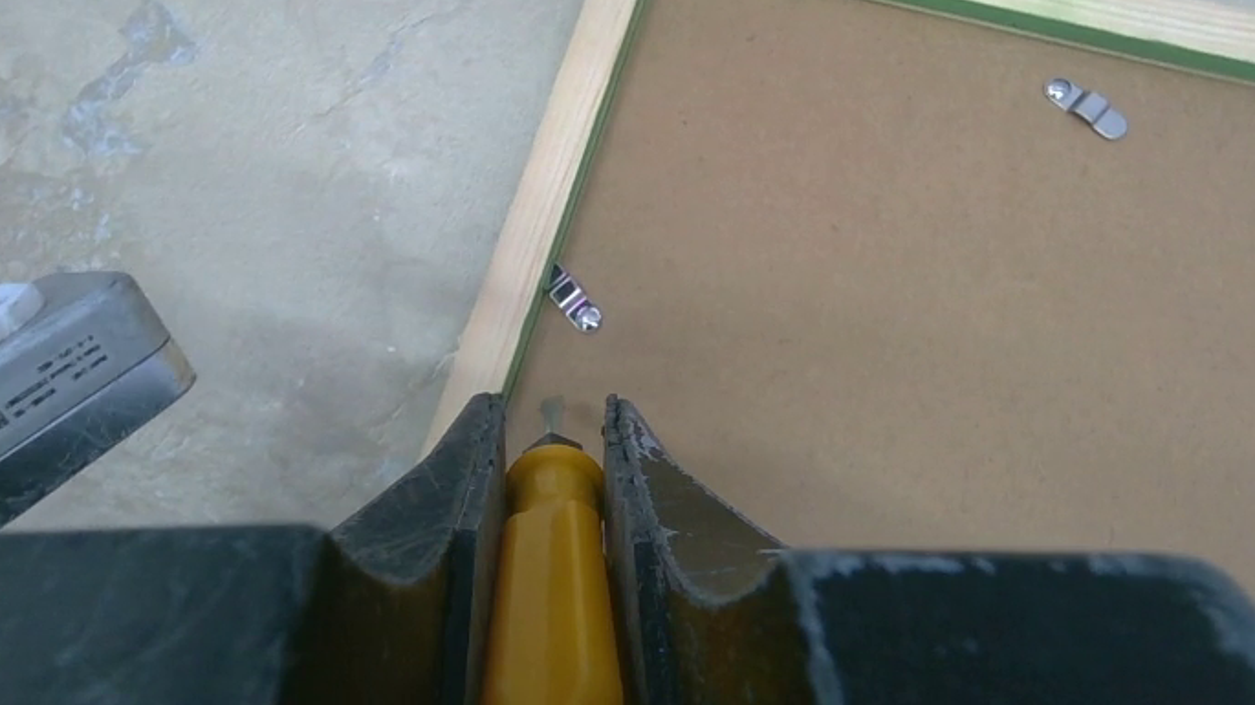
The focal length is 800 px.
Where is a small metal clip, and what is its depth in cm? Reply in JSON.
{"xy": [1070, 96], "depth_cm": 22.5}
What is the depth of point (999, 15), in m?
0.231
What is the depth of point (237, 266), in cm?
24.4
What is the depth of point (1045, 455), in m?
0.204
